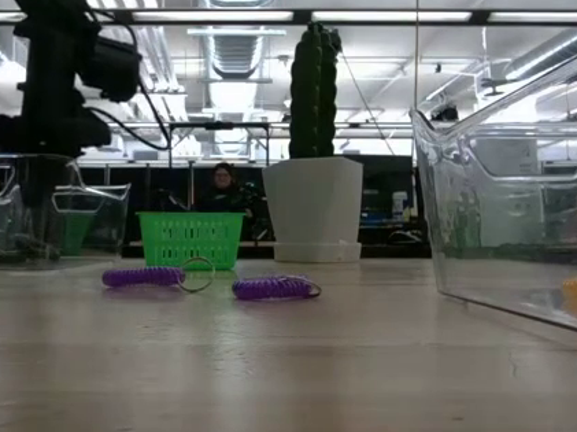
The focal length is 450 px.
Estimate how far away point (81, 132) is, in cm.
47.6
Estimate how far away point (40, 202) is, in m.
0.524
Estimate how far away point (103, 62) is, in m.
0.555
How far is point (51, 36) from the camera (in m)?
0.523
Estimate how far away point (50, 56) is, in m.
0.521
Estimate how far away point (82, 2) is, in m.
0.537
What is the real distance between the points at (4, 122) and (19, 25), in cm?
12.1
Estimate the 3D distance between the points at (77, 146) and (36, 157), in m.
0.047
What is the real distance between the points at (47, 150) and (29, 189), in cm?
6.8
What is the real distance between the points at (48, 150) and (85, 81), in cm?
12.5
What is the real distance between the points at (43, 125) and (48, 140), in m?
0.037
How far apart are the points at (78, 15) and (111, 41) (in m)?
0.059
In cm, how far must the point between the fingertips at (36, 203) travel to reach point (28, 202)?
1.3
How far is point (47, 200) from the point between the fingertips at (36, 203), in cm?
1.8
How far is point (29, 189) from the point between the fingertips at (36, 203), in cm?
2.0
